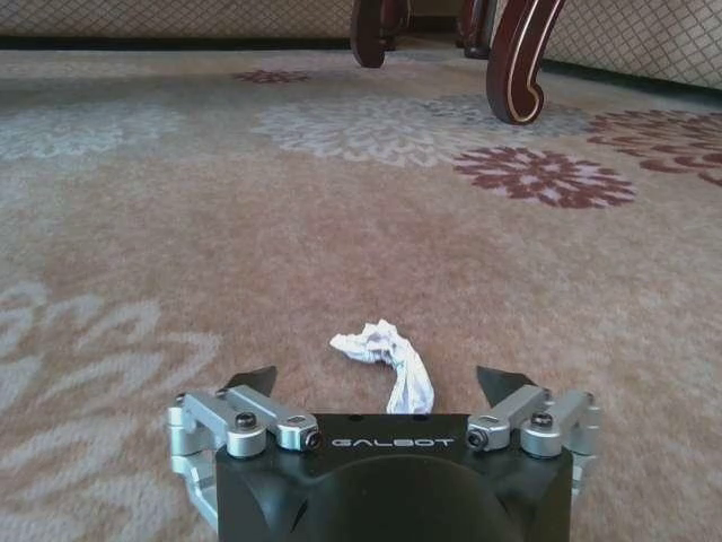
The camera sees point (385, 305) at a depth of 30 cm.
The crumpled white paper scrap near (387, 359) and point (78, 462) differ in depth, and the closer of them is point (78, 462).
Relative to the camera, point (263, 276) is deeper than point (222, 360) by 8 cm.
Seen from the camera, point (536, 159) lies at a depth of 59 cm.
